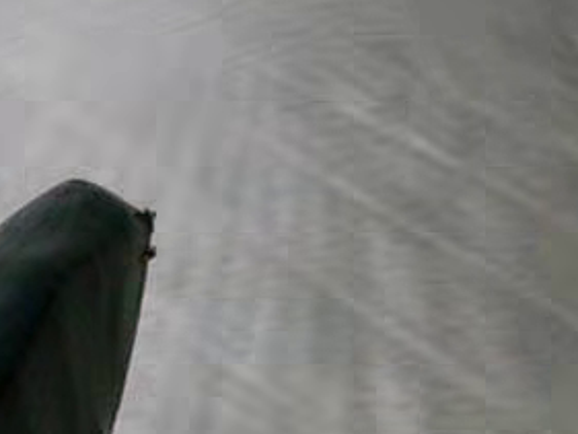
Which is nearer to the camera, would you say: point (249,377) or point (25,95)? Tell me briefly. Between point (249,377) and point (25,95), the one more in the foreground is point (249,377).
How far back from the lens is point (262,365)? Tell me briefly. Seen from the camera, point (262,365) lies at a depth of 0.568m.
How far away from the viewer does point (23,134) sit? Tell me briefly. From where the picture was taken, point (23,134) is about 0.779m away.
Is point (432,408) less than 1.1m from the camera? Yes.
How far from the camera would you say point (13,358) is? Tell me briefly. The range from the camera to point (13,358) is 0.067m.
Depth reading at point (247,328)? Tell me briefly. The distance between the lens and point (247,328) is 0.593m.
